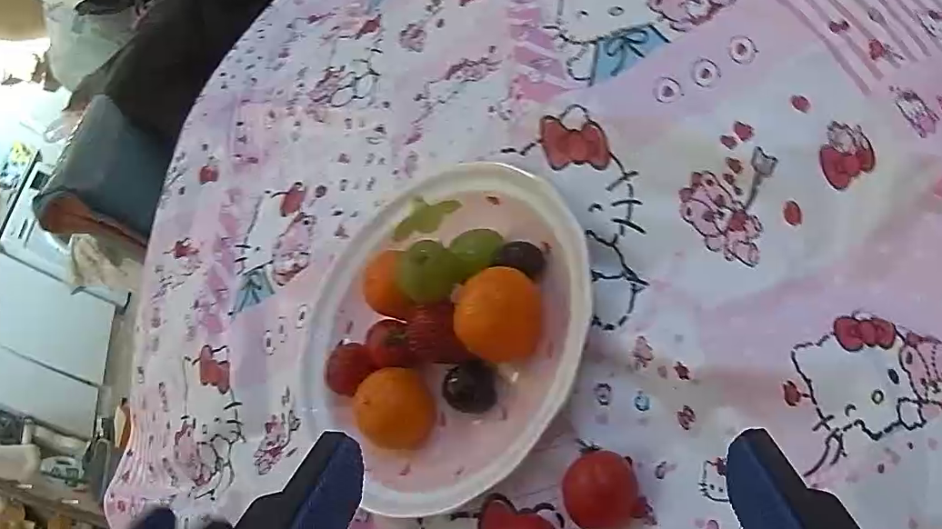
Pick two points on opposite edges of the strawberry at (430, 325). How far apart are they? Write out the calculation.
Real size ≈ 3.2 cm
Edge pixels: (423, 304), (445, 363)
Size in the image = √((445 - 423)² + (363 - 304)²) = 63 px
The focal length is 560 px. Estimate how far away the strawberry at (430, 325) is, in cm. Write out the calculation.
Distance = focal length · real size / size in the image = 560 · 3.2 / 63 = 28.4 cm
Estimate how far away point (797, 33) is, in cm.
23.4
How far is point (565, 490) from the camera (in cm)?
21.3
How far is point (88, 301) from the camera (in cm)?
209.5
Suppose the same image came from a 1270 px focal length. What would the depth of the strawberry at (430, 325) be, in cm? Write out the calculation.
Distance = focal length · real size / size in the image = 1270 · 3.2 / 63 = 64.5 cm
